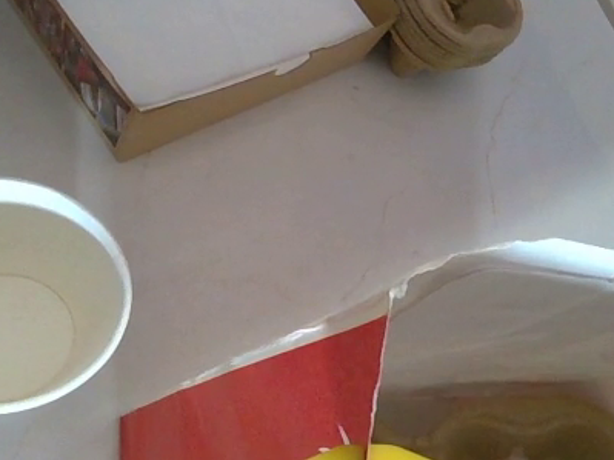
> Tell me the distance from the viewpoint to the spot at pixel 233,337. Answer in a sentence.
It's roughly 34.9 centimeters from the lens.
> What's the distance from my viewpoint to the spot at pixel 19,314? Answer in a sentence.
I'd say 30.7 centimeters.
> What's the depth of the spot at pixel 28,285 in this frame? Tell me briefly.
About 31.4 centimeters from the camera.
